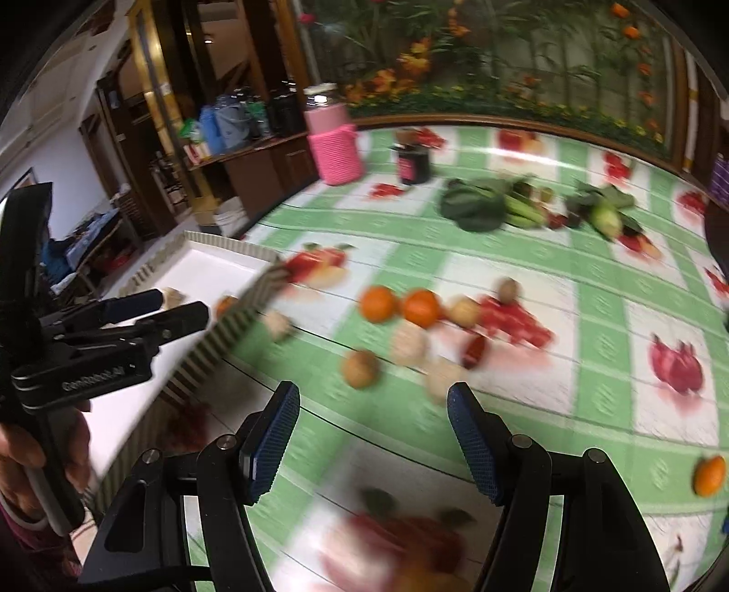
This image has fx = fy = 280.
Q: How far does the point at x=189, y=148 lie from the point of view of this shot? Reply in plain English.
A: The camera is 136.0 cm from the point at x=189, y=148.
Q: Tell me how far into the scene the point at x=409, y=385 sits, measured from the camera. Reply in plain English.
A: The point at x=409, y=385 sits about 18.7 cm away.
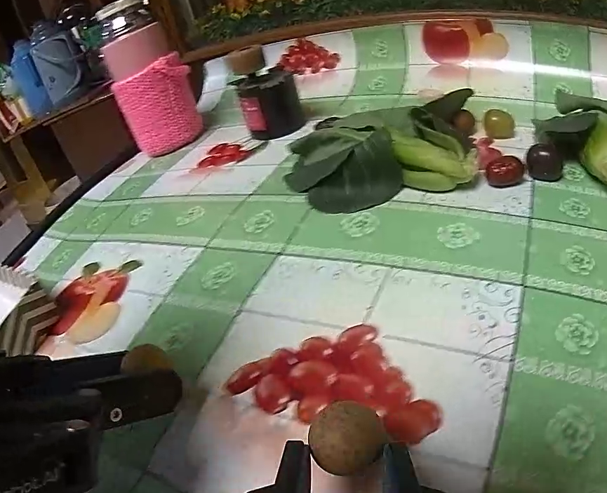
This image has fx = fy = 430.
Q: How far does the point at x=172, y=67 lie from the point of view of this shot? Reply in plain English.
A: The camera is 41.1 cm from the point at x=172, y=67.
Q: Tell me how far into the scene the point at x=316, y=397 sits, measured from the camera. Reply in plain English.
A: The point at x=316, y=397 sits about 16.7 cm away.
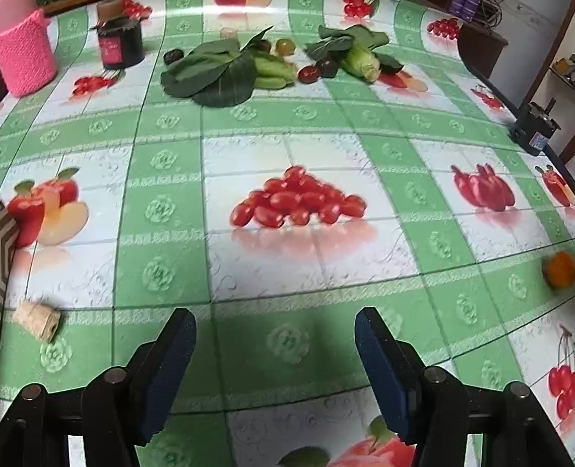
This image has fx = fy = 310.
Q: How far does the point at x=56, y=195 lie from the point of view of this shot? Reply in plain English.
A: The camera is 18.7 cm from the point at x=56, y=195.
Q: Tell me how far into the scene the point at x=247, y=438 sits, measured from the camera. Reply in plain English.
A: The point at x=247, y=438 sits about 12.5 cm away.
